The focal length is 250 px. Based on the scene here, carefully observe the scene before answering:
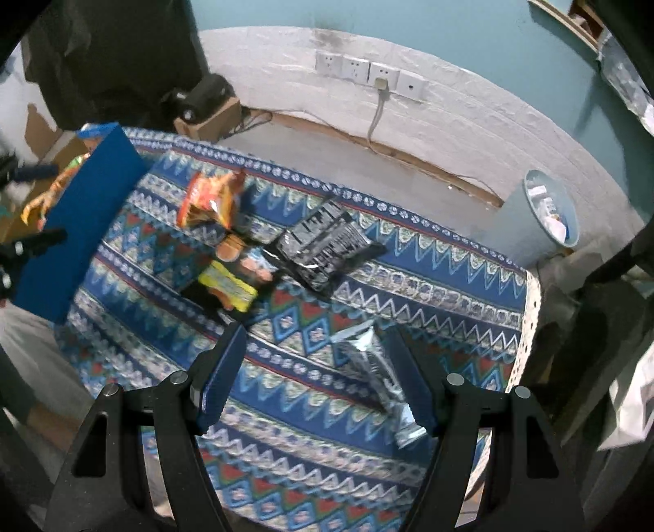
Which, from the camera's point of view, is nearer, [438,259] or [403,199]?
[438,259]

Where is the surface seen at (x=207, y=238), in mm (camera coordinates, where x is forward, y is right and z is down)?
(299, -138, -34)

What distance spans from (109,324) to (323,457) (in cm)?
31.3

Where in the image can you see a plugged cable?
(380, 82)

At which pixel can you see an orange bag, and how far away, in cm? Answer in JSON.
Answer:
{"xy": [211, 200], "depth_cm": 25.8}

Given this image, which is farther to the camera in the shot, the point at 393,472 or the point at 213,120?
the point at 213,120

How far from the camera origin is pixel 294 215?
0.984 ft

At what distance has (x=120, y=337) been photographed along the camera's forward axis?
0.799 ft

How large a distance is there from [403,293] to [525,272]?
183mm

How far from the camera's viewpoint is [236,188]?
0.27 m

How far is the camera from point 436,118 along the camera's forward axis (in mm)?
594

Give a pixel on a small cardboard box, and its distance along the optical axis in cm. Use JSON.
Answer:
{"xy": [216, 122], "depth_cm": 79.6}

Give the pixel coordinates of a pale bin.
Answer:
[551, 209]

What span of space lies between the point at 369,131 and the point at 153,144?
67.5 cm

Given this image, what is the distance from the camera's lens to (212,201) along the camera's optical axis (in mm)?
258

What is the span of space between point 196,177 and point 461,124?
710 mm

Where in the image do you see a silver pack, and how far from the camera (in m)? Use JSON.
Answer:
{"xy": [376, 368], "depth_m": 0.231}

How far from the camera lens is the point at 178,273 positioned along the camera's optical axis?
0.929 ft

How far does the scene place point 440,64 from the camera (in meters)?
0.44

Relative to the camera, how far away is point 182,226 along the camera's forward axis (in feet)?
0.94

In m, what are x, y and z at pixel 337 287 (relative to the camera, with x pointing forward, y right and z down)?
(0.276, 0.023, 0.025)

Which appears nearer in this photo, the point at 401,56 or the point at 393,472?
the point at 393,472
